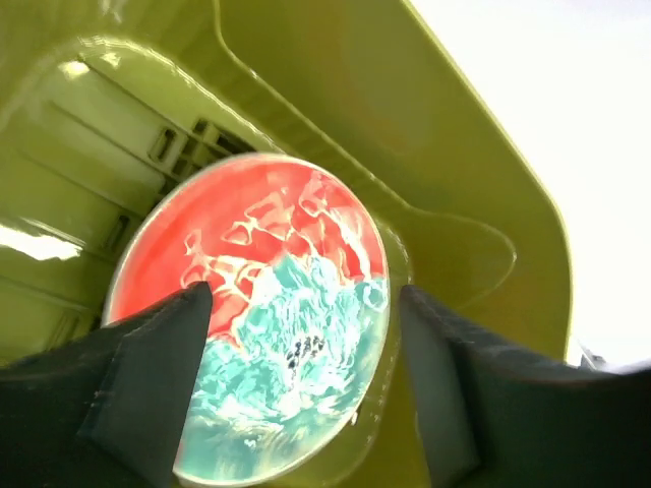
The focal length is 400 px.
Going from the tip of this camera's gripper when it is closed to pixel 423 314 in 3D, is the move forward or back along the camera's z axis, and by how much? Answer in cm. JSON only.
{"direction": "back", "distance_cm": 3.7}

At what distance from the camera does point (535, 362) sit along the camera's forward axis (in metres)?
0.076

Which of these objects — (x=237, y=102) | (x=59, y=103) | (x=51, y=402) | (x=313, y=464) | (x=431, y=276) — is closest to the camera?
(x=51, y=402)

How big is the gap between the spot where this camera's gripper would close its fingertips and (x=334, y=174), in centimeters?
19.8

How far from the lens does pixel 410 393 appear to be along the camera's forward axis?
1.163ft

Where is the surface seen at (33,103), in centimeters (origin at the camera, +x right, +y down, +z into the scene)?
(-14.9, -7.6, 20.6)

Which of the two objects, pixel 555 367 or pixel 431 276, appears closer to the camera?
pixel 555 367

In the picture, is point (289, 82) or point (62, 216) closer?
point (62, 216)

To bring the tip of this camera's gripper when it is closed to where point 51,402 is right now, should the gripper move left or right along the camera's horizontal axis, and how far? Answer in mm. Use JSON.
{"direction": "left", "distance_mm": 37}

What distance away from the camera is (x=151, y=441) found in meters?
0.098

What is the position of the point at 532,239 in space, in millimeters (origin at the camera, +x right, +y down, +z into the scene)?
(172, -7, 318)

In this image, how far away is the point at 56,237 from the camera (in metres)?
0.217

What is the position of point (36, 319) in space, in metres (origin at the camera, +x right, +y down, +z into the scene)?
(-0.151, 0.038, 0.212)

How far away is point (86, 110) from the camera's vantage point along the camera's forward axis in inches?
8.80

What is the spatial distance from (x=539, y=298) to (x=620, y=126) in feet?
0.775

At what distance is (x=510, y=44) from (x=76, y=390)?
0.449 metres

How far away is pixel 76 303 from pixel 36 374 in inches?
7.22

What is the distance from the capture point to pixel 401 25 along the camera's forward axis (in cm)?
19.5

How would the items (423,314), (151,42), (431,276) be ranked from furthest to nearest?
(431,276) → (151,42) → (423,314)

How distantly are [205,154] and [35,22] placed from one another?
0.111 m

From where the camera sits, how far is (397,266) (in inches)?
15.54

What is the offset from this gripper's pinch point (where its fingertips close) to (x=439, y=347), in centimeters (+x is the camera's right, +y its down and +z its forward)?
(3.6, 0.8, -5.1)

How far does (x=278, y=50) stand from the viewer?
230 mm

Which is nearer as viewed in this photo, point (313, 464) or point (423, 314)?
point (423, 314)

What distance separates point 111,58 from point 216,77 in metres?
0.062

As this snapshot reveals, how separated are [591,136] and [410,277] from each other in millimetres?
261

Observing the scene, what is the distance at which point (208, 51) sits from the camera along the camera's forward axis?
0.242 meters
